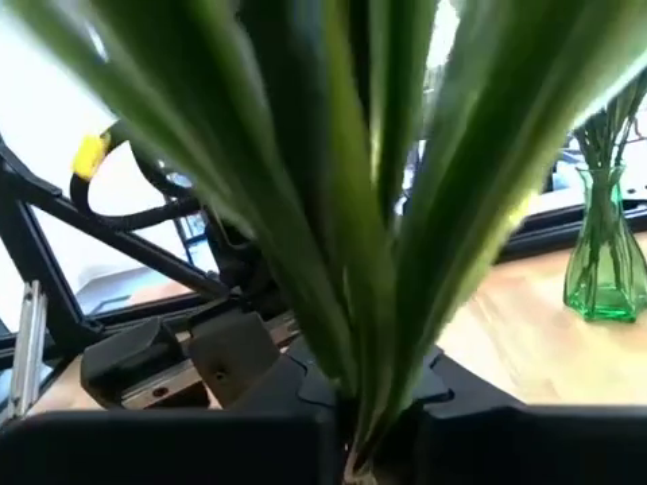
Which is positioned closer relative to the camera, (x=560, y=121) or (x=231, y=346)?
(x=560, y=121)

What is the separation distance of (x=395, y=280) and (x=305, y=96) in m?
0.031

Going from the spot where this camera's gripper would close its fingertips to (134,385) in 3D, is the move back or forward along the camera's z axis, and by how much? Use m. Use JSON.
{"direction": "forward", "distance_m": 0.060}

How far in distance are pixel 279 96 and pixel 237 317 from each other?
12.1cm

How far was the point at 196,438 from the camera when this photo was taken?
0.115ft

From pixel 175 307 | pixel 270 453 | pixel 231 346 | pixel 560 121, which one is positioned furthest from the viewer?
pixel 175 307

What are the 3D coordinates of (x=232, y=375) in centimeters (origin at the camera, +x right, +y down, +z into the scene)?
(-3.4, 5.0, 16.4)

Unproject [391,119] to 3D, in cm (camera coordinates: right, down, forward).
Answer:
(1.0, -1.7, 6.2)

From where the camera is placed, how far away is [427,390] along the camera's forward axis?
0.063 m

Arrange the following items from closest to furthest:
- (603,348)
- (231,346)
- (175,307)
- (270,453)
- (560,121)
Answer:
(270,453), (560,121), (231,346), (603,348), (175,307)

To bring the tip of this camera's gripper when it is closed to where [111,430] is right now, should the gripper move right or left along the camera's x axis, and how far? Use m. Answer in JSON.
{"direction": "left", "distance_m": 0.025}

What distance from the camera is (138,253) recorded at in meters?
0.497

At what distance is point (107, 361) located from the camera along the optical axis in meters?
0.161

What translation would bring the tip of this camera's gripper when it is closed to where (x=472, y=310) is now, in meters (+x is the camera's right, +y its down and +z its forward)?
(0.135, 0.047, 0.314)

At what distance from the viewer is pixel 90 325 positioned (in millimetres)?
544

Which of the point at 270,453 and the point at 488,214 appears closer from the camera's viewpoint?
the point at 270,453

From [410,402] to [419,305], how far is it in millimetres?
15

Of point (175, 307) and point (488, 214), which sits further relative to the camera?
point (175, 307)

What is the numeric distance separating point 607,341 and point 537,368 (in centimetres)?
6.1

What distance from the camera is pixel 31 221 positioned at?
48.7 cm

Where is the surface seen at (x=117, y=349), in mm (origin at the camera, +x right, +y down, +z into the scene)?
(-79, 41, 165)

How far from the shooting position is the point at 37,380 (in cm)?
47.0

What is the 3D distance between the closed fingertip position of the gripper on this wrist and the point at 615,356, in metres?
0.303

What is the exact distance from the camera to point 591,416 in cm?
3.6

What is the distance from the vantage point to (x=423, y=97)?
0.061m
